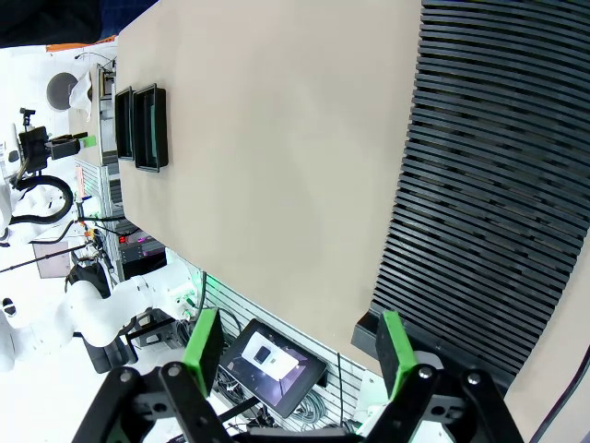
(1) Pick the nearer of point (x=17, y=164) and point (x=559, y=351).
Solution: Point (x=559, y=351), I think.
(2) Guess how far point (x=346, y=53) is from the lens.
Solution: Somewhere near 324 mm.
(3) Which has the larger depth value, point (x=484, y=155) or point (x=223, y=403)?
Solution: Point (x=223, y=403), by depth.
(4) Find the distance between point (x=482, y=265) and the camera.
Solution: It's 260 mm away.
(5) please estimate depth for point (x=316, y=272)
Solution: It's 438 mm away.
